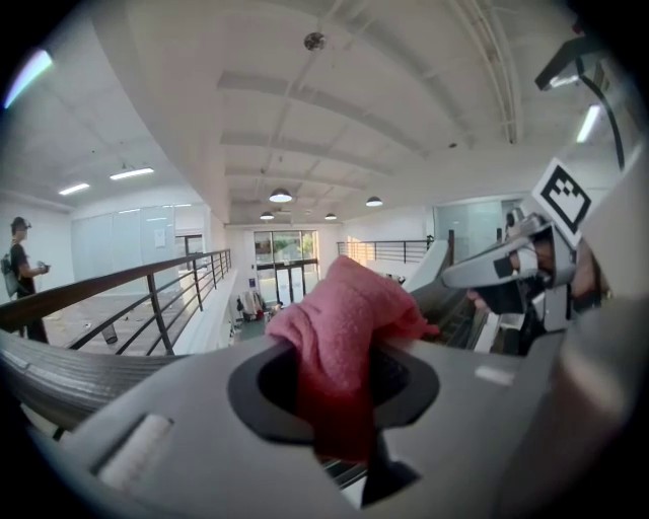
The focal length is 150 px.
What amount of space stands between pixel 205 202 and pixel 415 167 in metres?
5.972

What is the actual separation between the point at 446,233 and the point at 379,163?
369.4 centimetres

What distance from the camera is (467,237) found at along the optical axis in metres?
4.301

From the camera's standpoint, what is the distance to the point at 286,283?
7867 mm

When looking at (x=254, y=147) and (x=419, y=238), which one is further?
(x=419, y=238)

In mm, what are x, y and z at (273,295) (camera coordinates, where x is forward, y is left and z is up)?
(7477, 2725, -2271)

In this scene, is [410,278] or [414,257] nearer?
[410,278]

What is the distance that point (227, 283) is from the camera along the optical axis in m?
3.740

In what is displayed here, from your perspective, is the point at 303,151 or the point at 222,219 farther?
the point at 222,219

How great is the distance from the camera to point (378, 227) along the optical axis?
6.436 metres

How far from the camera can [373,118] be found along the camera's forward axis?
255.0cm

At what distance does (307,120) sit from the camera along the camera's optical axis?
261.8 cm

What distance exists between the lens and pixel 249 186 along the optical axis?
511.8 centimetres

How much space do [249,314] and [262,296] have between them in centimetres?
107.2

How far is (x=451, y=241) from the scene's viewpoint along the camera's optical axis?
12.274 feet

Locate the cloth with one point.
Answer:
(345, 325)

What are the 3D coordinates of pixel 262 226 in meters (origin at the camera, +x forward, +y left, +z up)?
(6.816, 3.007, 1.190)

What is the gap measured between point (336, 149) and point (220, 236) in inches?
190.06
